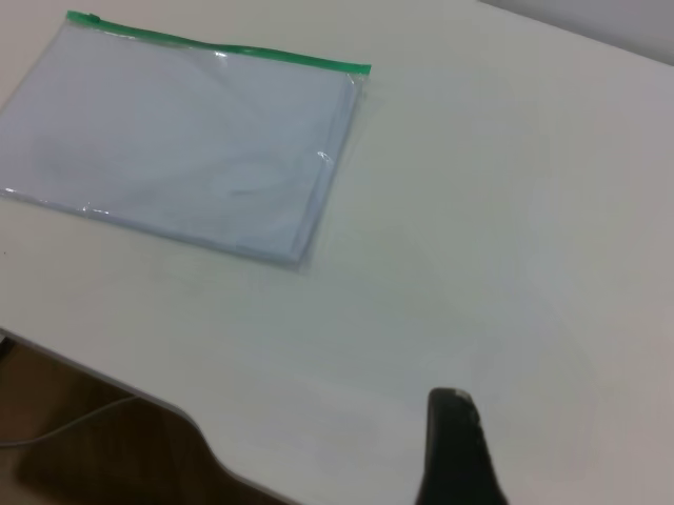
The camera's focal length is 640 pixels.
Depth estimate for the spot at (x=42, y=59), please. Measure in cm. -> 64 centimeters
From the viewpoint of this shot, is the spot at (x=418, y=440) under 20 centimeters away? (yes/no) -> No
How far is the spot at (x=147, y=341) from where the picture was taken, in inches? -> 19 inches
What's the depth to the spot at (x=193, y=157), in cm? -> 59 centimeters
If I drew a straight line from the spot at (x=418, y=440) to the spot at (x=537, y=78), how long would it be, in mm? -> 409 millimeters
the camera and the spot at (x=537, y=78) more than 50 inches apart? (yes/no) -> No
